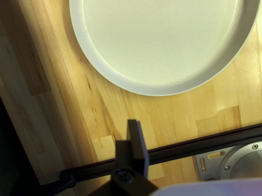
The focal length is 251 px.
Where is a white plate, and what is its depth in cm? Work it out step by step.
Pixel: (164, 40)
Edges: (80, 47), (241, 47)
Size in the image = 241 - 80 = 161 px
Physical size ~ 22.5 cm
Depth = focal length * physical size / size in the image = 251 * 22.5 / 161 = 35.1 cm
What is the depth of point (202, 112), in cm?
40.1
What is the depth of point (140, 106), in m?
0.400
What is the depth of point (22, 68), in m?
0.385
